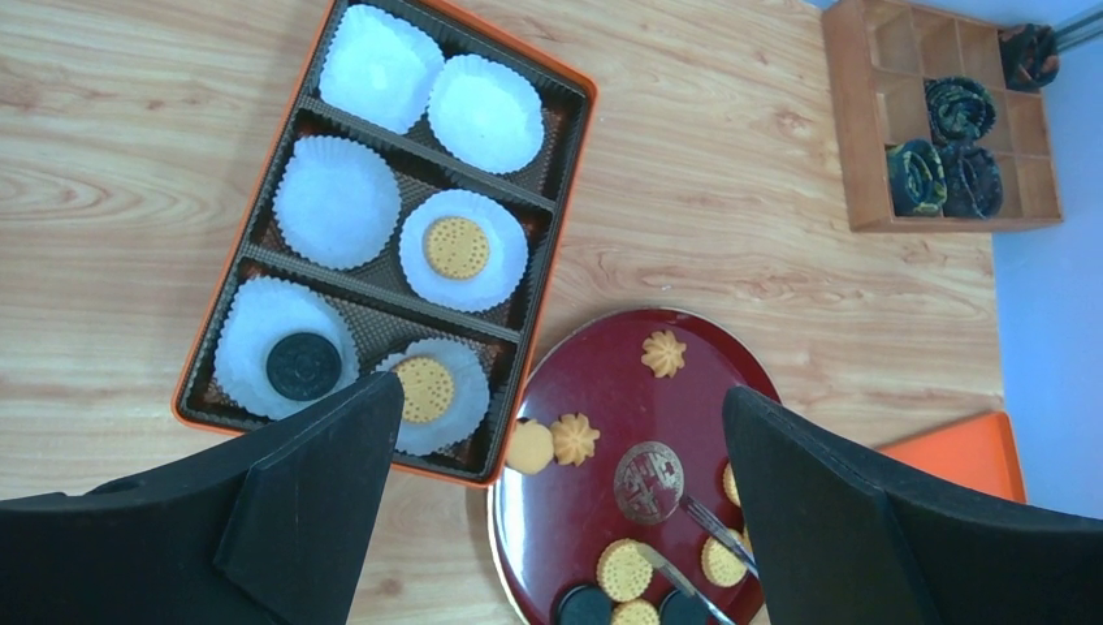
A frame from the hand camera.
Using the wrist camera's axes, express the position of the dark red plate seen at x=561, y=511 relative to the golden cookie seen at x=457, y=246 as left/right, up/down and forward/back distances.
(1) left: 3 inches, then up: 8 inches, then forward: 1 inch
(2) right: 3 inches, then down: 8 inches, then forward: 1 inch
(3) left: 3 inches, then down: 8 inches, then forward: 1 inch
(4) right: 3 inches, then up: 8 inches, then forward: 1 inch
2
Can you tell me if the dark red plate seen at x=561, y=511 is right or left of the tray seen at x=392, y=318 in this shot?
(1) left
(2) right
2
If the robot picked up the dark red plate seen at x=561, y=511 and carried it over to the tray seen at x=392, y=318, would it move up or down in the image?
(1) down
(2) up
2
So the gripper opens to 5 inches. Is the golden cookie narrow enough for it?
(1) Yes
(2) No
1
